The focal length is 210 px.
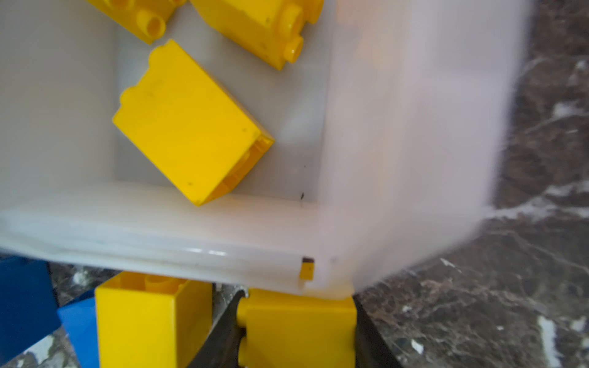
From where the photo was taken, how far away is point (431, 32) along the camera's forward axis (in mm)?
87

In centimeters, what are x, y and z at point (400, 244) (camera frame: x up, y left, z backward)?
(-2.7, -5.1, -9.9)

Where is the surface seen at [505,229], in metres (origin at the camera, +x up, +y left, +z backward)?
(-0.019, -0.098, -0.095)

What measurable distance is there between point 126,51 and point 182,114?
2.52 inches

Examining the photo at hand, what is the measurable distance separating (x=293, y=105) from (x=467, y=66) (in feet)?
0.248

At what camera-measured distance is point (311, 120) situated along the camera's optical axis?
9.4 centimetres

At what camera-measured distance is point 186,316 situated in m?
0.084

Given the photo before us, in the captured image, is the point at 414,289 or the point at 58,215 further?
the point at 414,289

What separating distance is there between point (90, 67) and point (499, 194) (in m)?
0.184

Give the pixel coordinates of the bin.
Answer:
[159, 219]

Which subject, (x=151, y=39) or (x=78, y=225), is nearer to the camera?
(x=78, y=225)

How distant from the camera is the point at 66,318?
100 mm

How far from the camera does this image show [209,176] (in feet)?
0.217

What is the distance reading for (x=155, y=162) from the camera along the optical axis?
2.64 inches

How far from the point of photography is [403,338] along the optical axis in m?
0.104

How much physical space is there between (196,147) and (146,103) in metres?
0.020

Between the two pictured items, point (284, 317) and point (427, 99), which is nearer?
point (284, 317)

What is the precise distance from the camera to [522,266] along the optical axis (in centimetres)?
9.6
